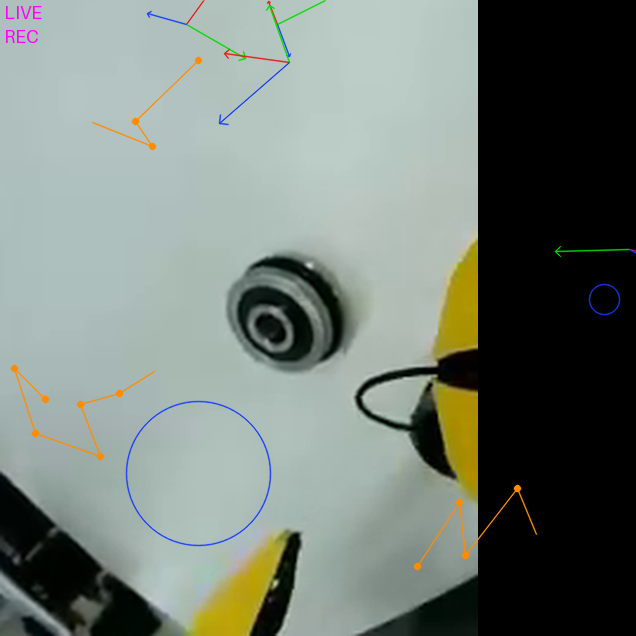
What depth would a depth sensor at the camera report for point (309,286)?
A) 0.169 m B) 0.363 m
A
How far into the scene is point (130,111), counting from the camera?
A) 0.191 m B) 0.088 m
A
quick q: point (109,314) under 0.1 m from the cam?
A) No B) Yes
A
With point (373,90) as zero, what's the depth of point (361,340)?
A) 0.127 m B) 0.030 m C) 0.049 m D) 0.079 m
C
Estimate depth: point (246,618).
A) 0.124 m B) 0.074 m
A
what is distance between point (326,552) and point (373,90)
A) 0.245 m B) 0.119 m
A
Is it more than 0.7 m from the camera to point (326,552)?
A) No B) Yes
A
